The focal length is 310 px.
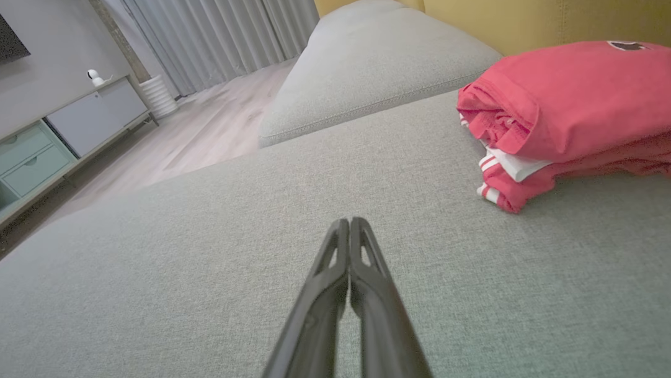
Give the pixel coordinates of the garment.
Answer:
(600, 111)

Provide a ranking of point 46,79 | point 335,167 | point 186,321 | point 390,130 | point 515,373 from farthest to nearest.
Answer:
1. point 46,79
2. point 390,130
3. point 335,167
4. point 186,321
5. point 515,373

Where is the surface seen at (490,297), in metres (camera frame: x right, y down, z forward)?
(0.088, 0.061, 0.167)

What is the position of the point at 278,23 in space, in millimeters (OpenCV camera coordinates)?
(-625, -1802, 3426)

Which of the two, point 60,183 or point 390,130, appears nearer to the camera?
point 390,130

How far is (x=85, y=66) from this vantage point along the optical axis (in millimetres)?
2686

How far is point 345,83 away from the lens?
66.5 cm

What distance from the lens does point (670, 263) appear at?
147 mm

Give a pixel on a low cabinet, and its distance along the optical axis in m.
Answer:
(43, 142), 1.905 m

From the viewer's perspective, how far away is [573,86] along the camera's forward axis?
20.2 cm

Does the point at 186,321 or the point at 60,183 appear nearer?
the point at 186,321

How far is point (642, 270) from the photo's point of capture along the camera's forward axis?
15.0cm

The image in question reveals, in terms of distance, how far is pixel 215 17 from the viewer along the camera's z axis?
3.424m

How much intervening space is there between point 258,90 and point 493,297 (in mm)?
2855

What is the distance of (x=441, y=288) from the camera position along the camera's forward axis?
18.0 centimetres

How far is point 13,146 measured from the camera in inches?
68.62

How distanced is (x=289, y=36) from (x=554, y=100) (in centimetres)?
373.6

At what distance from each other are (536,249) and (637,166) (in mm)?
95

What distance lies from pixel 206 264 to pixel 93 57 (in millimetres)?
3479
